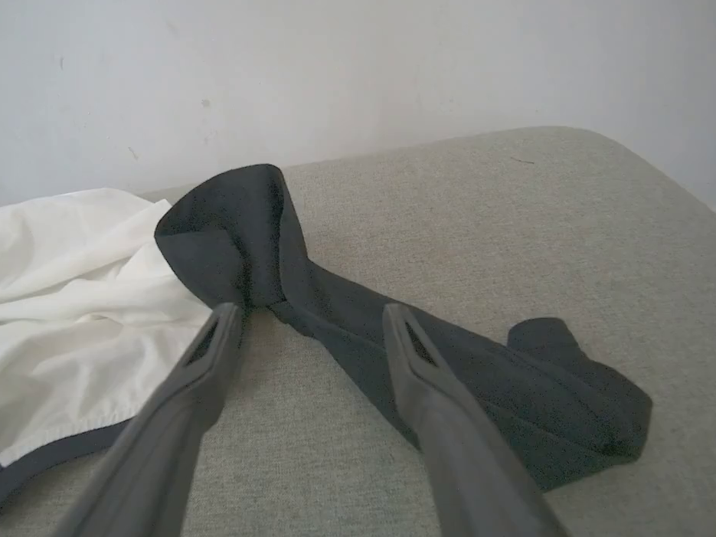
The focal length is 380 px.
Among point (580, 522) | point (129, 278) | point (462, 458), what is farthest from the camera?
point (129, 278)

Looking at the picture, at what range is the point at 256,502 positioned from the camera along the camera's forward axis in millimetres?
169

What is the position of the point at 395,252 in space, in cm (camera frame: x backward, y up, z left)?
(-28.1, 1.2, -2.6)

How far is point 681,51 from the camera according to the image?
50.4 centimetres

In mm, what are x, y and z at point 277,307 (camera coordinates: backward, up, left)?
(-227, -24, 50)

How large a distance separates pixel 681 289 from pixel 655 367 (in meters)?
0.071

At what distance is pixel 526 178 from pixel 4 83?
0.603m

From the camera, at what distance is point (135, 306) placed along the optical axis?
0.225 m

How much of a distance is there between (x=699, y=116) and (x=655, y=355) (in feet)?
1.805

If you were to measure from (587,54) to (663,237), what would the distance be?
326 millimetres

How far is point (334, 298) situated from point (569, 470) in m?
0.134

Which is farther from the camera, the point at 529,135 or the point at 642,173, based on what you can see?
the point at 529,135

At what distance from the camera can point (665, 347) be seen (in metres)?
0.222

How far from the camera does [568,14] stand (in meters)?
0.455

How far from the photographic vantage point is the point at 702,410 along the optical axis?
0.197 m

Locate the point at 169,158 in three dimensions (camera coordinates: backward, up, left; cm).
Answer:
(-50.8, 15.7, 26.8)

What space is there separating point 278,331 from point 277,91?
1.178 feet

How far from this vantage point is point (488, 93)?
51.2 cm

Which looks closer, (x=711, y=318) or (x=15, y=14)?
(x=711, y=318)

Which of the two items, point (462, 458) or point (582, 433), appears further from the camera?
point (582, 433)

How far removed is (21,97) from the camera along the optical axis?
1.368 ft

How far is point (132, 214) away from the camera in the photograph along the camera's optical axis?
0.983 ft

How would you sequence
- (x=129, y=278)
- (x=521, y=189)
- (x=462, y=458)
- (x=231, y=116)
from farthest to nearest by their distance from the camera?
1. (x=231, y=116)
2. (x=521, y=189)
3. (x=129, y=278)
4. (x=462, y=458)
